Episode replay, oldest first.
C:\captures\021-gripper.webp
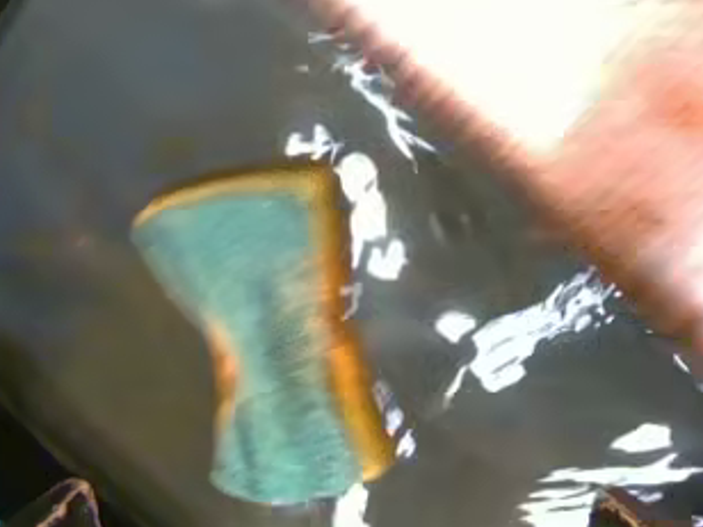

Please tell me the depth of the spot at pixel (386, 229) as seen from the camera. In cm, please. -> 21.5 centimeters.
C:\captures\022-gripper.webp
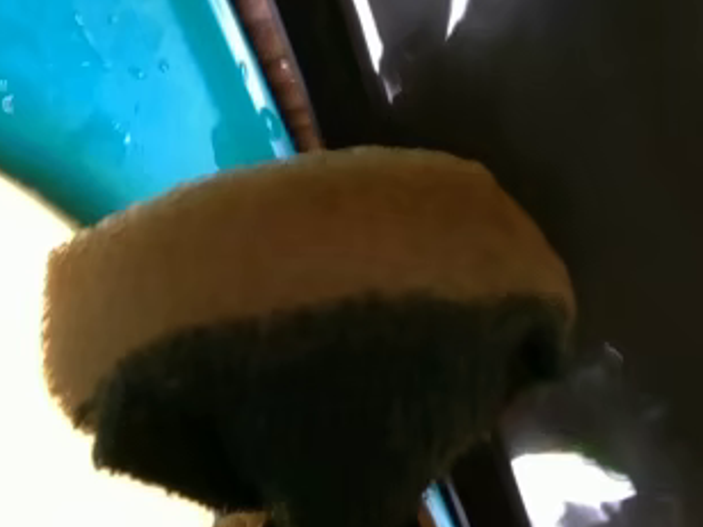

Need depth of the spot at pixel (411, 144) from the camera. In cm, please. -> 17.4 centimeters.
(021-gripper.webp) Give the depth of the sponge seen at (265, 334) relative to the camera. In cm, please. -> 20.9 centimeters.
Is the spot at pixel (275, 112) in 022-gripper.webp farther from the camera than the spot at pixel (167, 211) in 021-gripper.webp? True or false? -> False.
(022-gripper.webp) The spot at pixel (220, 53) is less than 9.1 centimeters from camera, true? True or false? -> False.
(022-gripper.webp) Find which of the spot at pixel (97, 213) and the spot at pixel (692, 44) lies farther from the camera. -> The spot at pixel (97, 213).
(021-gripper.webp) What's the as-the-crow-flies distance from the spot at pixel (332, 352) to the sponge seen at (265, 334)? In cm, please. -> 2.0 centimeters.
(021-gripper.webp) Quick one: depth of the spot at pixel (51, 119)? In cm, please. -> 22.9 centimeters.
